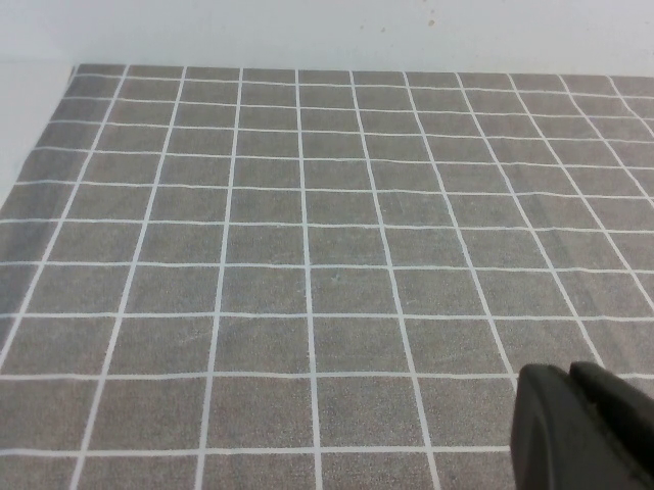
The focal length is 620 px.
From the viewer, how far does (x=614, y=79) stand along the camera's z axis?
620 mm

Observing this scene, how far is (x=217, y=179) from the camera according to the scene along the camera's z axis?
446 mm

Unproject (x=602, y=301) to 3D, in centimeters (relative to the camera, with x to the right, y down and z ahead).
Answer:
(16.9, 2.9, 37.6)

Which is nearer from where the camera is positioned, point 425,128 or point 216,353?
point 216,353

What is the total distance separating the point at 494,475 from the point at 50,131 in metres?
0.398

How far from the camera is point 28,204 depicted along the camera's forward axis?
40.9 cm

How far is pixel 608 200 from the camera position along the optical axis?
18.02 inches

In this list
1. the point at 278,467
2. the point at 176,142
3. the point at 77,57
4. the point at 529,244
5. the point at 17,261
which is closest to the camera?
the point at 278,467

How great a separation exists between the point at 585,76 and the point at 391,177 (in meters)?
0.288

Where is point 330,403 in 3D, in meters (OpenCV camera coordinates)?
(0.004, 0.075, 0.308)

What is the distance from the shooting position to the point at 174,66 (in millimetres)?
575

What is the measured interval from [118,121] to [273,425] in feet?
1.006

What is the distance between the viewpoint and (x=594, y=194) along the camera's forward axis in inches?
18.20

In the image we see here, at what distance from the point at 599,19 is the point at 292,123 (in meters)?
0.314

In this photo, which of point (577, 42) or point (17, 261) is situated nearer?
point (17, 261)

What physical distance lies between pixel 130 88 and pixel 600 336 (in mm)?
420

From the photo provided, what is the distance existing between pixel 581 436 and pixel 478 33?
56.3cm

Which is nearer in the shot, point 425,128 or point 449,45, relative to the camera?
point 425,128

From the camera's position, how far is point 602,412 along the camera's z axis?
92mm

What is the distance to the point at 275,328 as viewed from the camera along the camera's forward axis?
0.342 meters

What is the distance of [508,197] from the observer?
1.484 feet

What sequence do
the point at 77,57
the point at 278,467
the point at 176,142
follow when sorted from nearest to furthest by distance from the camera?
1. the point at 278,467
2. the point at 176,142
3. the point at 77,57

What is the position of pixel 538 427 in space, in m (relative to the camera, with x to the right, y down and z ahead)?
(0.033, 0.027, 0.096)
